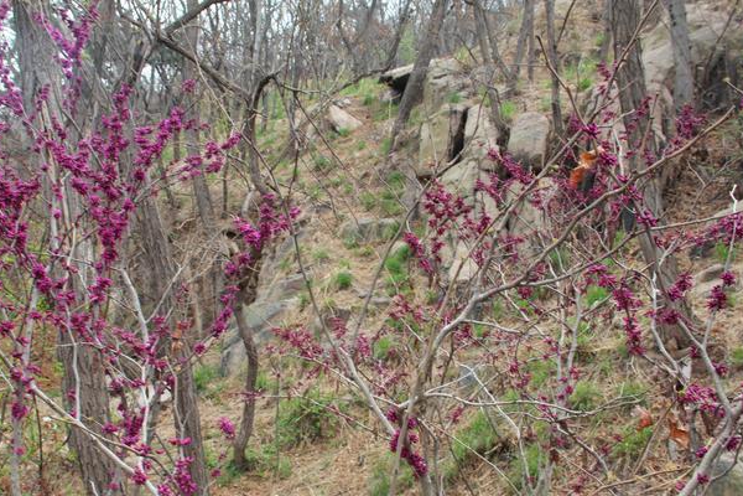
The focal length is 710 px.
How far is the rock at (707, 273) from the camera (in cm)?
602.0
